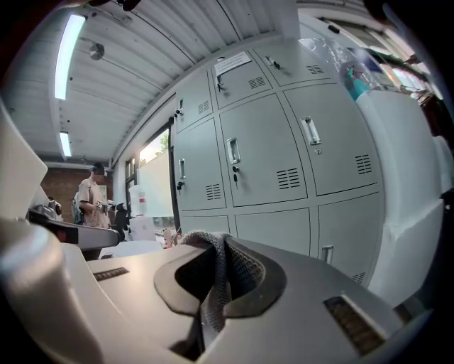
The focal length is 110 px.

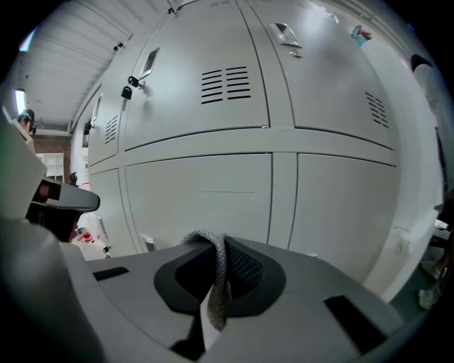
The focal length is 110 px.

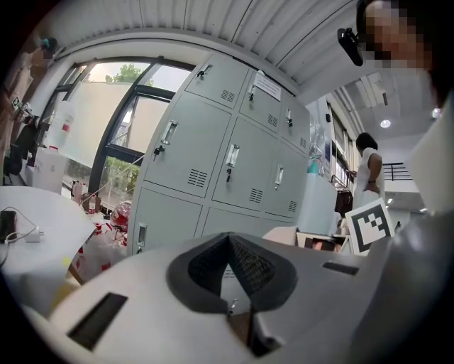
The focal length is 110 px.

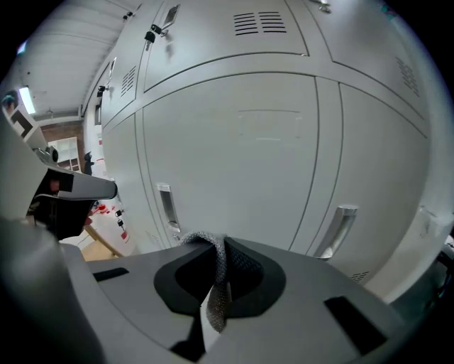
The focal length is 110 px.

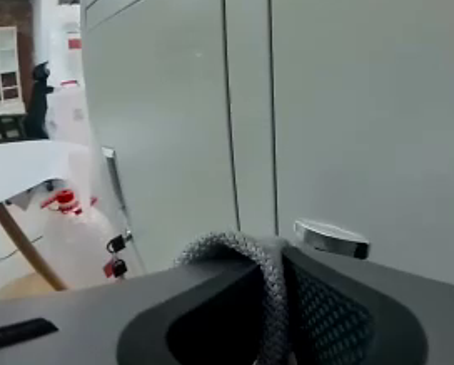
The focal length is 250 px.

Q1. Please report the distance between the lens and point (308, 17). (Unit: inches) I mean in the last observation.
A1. Point (308, 17) sits about 3.5 inches away.

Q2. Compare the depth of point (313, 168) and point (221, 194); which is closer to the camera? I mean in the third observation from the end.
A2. Point (221, 194) sits closer.

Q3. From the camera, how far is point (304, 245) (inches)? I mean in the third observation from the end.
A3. Its depth is about 5.5 inches.

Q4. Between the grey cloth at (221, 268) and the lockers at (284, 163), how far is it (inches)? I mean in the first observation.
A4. They're about 13.7 inches apart.

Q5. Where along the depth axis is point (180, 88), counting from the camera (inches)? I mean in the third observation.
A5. 15.4 inches or so.

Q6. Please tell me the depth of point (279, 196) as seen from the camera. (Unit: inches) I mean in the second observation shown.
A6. I'd estimate 4.7 inches.

